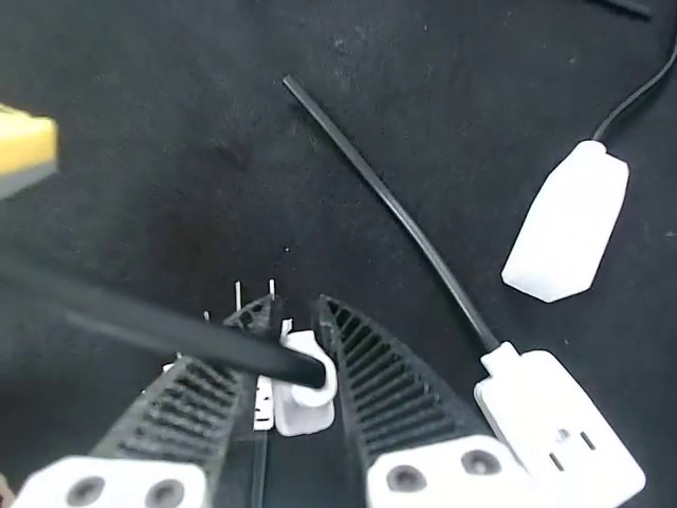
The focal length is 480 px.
(1) For a two-finger grasp, how wide is the corded white block @ <563, 238>? Report lengths in centimetres.
Solution: 3 cm
(2) What is the true length of the corded white block @ <563, 238>, not its size in pixels?
(A) 12 cm (B) 3 cm (C) 6 cm
Solution: (C)
(3) For this image, determine the depth of the corded white block @ <563, 238>.
(A) 7 cm (B) 34 cm (C) 16 cm
Solution: (C)
(4) How far away does the plug @ <536, 407> sit from the point where this was shot?
(A) 15 cm (B) 31 cm (C) 124 cm (D) 61 cm
Solution: (A)
